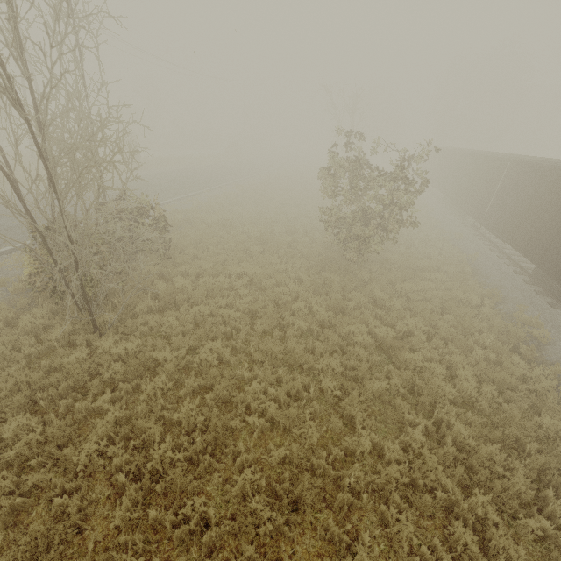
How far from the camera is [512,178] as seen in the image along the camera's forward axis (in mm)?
14703

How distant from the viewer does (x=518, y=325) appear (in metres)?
9.32

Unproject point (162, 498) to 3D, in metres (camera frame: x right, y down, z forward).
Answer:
(-1.98, 3.66, 4.71)

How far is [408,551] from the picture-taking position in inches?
161

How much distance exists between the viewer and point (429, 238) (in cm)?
1738

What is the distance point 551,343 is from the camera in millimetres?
9016

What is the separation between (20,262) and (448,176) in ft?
99.8

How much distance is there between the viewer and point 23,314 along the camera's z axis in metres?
8.16

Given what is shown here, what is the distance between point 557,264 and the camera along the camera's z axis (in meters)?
10.3

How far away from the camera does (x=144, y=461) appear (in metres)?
4.82

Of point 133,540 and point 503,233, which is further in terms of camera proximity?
point 503,233

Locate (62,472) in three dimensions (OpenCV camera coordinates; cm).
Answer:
(-380, 334, 489)

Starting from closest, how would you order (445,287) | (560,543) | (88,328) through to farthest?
1. (560,543)
2. (88,328)
3. (445,287)

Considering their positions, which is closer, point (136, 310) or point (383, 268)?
point (136, 310)

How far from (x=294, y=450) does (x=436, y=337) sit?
22.2 feet

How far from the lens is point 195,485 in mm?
4812

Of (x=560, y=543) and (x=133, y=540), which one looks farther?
(x=560, y=543)

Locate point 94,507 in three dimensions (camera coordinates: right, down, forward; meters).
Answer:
(-2.99, 3.65, 4.50)

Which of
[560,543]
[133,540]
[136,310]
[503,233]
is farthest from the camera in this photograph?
[503,233]

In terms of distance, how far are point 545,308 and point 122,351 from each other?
47.8 ft

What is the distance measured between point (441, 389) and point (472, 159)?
20.7 meters

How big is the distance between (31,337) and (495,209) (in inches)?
825
